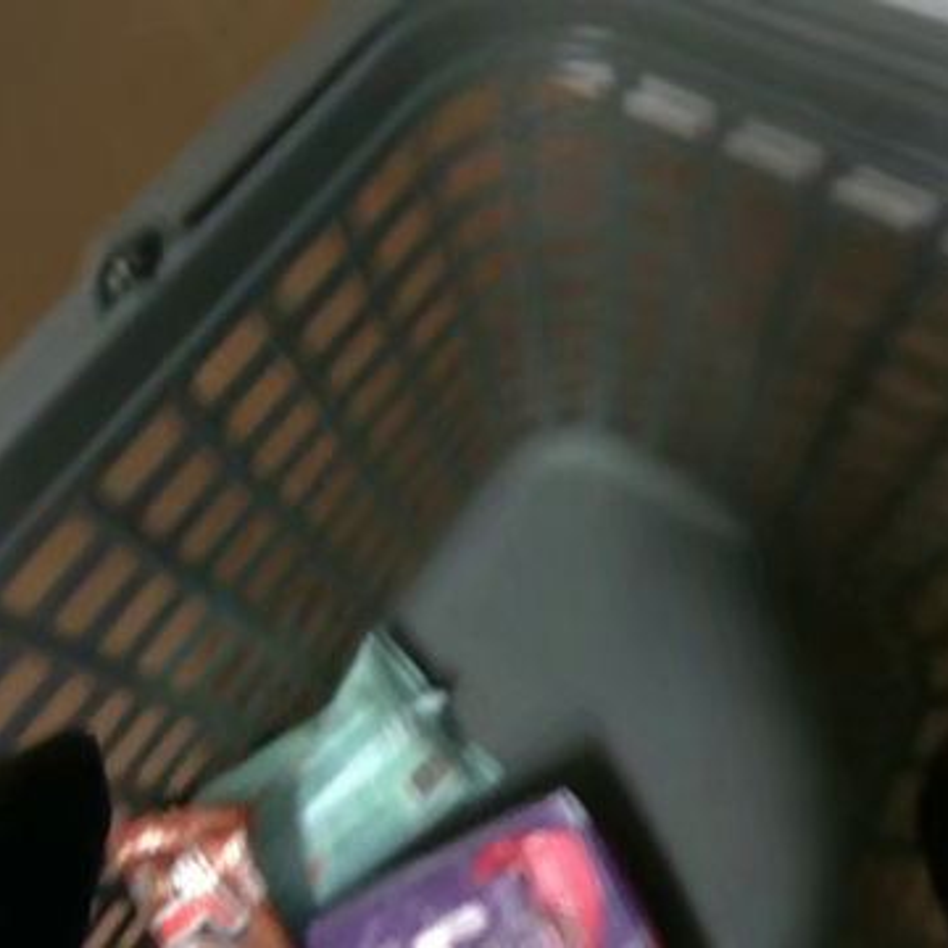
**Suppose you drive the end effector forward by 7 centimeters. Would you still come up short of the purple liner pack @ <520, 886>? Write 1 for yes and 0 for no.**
1

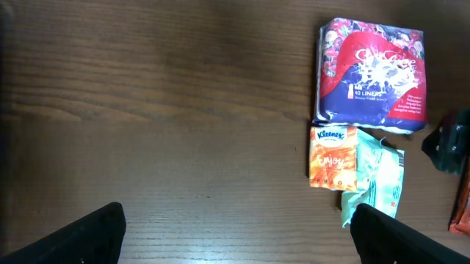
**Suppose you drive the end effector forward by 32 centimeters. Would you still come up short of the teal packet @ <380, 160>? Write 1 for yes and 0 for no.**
0

